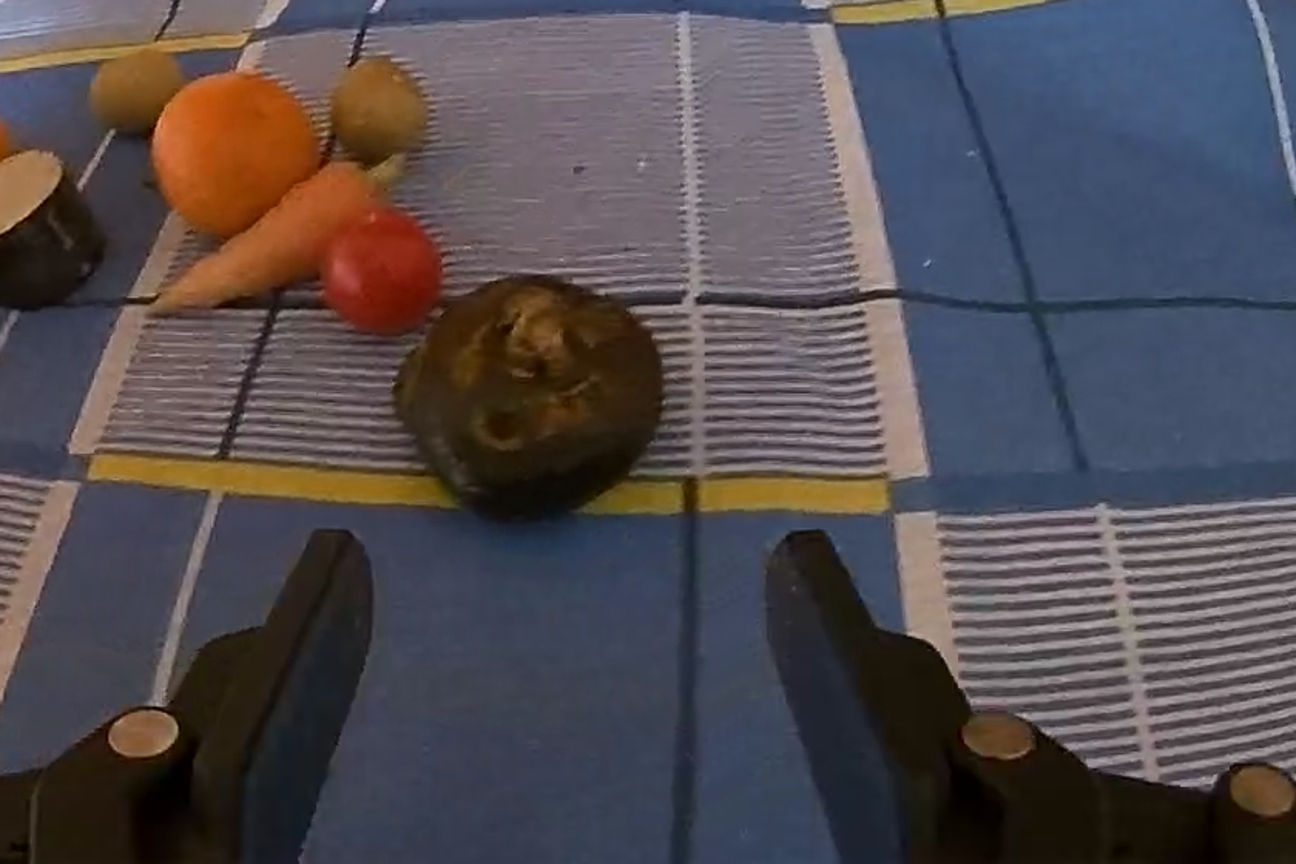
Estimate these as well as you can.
I'm about to grab the dark rough fruit at pixel (531, 392). How wide is it, in mm? Tell me briefly.
Close to 45 millimeters.
Order the dark rough fruit at pixel (531, 392) and the carrot by distance to the camera: which is closest? Answer in a sentence.
That would be the dark rough fruit.
Along the viewing direction, how far away is the tomato, in mm? Answer in a sentence.
The depth is 191 millimeters.
